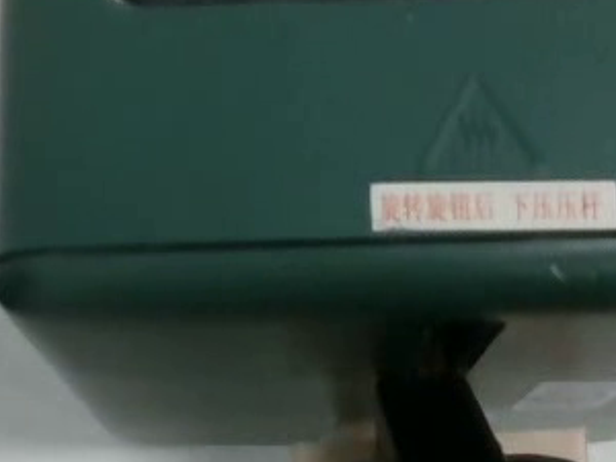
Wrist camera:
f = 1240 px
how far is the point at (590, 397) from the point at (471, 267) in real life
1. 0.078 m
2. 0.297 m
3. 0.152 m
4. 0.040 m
1.
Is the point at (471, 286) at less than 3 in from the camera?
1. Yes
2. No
2.
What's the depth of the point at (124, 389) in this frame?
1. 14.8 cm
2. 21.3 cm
2.
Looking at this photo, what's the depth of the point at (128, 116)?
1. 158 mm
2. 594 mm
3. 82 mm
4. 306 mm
1.
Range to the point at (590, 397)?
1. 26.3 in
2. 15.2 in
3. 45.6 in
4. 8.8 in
4.
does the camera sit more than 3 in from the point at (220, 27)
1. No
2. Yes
2.
